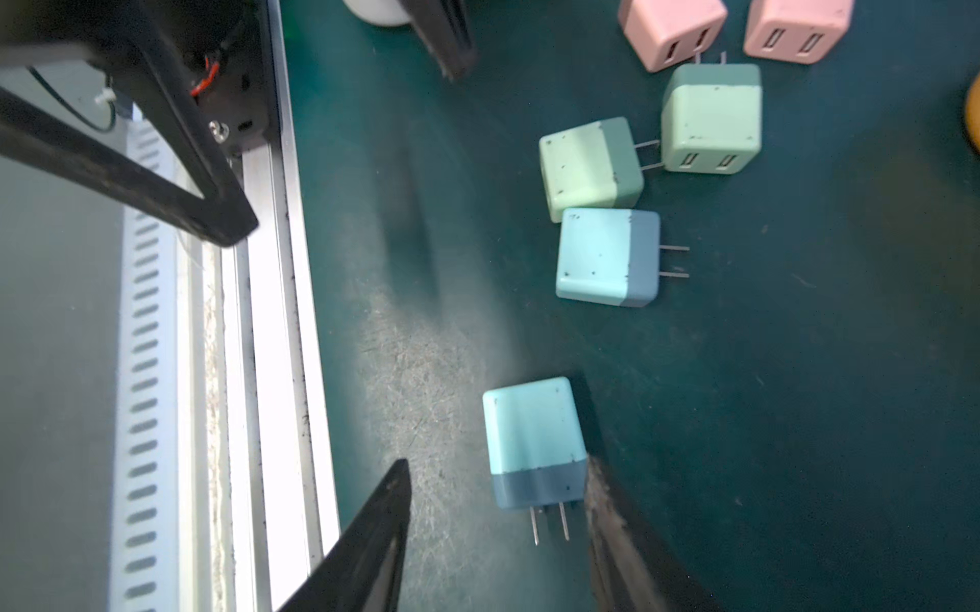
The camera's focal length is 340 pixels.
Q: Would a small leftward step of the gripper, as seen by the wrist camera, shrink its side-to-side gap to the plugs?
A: No
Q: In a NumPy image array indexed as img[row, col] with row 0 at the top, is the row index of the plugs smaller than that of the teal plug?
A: Yes
